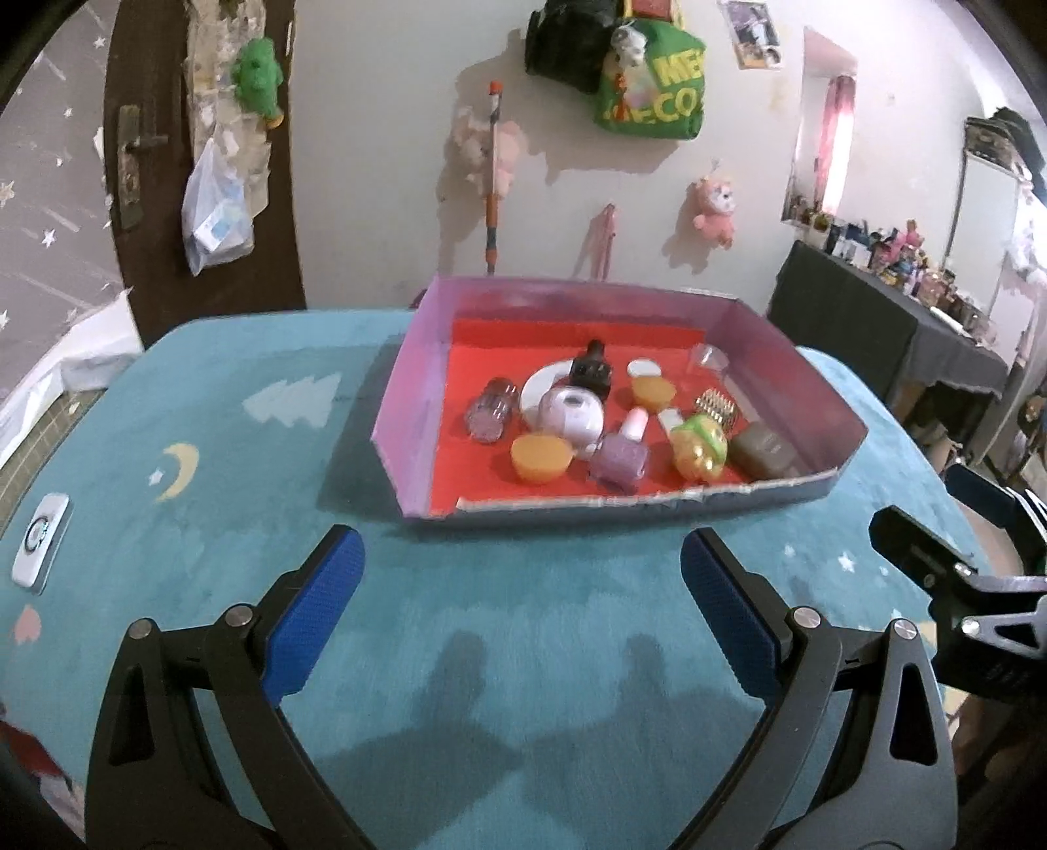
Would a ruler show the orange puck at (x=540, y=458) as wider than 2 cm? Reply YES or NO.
YES.

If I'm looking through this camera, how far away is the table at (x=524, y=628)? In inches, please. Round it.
7 in.

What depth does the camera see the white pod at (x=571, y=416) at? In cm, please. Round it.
26 cm.

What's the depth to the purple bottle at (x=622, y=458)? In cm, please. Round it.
24 cm.

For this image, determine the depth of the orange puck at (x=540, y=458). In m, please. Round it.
0.24 m.

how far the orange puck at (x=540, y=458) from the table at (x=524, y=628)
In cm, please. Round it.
10 cm.

